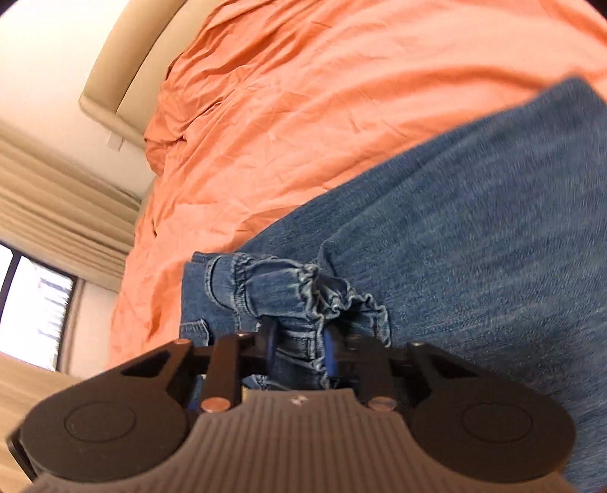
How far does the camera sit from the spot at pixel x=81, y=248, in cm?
116.7 centimetres.

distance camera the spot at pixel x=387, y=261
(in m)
0.174 metres.

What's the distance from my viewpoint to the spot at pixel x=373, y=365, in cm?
7.5 centimetres.

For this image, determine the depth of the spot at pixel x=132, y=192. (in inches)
64.7 inches.

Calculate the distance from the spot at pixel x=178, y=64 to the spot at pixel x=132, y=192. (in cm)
119.3 centimetres.

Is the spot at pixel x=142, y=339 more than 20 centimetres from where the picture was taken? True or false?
True.

